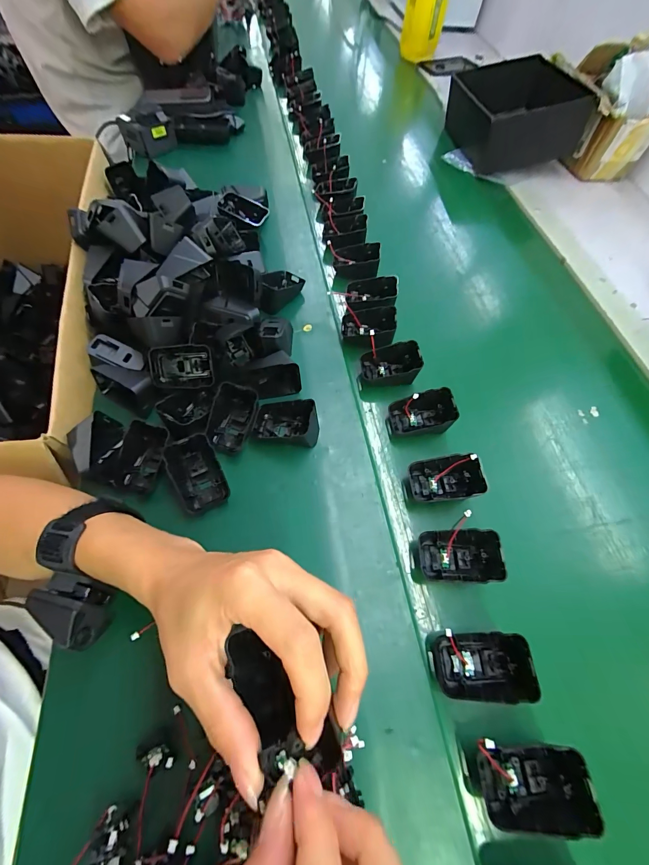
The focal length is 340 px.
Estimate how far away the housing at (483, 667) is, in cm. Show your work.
Edges: (432, 666), (535, 671)
Real span ≈ 8.1 cm
Span in the image = √((535 − 432)² + (671 − 666)²) = 103 px
Distance from the camera = focal length × real span / span in the image = 340 × 8.1 / 103 = 26.7 cm
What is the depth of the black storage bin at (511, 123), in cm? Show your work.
Edges: (445, 112), (593, 112)
Real span ≈ 29.7 cm
Span in the image = 593 − 445 = 148 px
Distance from the camera = focal length × real span / span in the image = 340 × 29.7 / 148 = 68.2 cm
